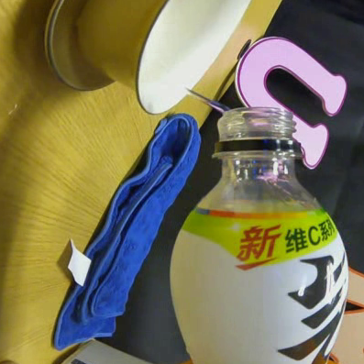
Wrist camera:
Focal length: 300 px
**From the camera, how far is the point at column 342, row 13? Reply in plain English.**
Looking through the camera, the point at column 342, row 13 is about 69.8 centimeters away.

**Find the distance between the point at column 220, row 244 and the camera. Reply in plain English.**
The distance from the camera to the point at column 220, row 244 is 7.4 centimeters.

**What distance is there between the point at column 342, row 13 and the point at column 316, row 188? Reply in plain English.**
The distance separating the point at column 342, row 13 and the point at column 316, row 188 is roughly 68.0 centimeters.

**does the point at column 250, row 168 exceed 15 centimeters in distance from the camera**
no

